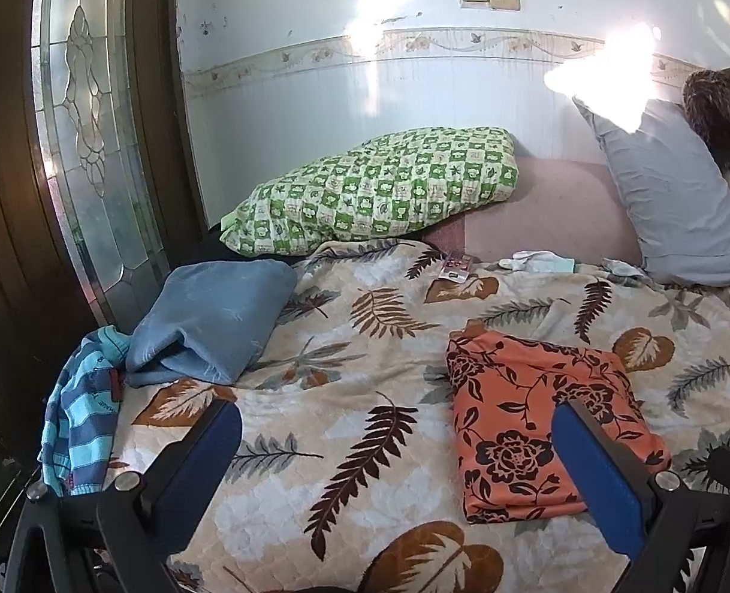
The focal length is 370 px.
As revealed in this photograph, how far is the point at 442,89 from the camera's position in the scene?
933 millimetres

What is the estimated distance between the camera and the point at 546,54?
2.573 ft

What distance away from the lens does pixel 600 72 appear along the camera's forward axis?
755 mm

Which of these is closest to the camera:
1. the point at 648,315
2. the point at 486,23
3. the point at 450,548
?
the point at 450,548

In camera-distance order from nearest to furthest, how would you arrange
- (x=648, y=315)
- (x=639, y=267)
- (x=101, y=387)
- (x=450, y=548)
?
(x=450, y=548), (x=101, y=387), (x=648, y=315), (x=639, y=267)

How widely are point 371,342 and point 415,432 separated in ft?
0.64

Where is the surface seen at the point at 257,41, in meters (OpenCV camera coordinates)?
(-0.378, -0.847, 0.975)

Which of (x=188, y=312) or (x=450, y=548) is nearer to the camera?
(x=450, y=548)

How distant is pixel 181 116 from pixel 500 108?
104.8 cm

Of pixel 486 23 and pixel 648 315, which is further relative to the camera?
pixel 486 23

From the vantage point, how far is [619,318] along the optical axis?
579 millimetres

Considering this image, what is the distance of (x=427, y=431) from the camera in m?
0.43

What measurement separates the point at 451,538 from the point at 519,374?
0.715 ft

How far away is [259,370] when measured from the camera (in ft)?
1.78

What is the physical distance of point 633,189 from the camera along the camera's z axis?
63.8cm

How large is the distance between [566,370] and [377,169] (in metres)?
0.57

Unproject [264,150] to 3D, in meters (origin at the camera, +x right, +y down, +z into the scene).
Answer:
(-0.357, -0.507, 1.180)

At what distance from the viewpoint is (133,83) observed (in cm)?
83.7

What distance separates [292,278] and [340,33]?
0.79m

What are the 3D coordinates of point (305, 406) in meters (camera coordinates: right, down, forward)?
(-0.078, 0.141, 0.457)

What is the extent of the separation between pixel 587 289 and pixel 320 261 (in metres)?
0.57

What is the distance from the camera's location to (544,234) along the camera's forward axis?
0.76 meters

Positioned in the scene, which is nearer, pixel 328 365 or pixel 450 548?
pixel 450 548
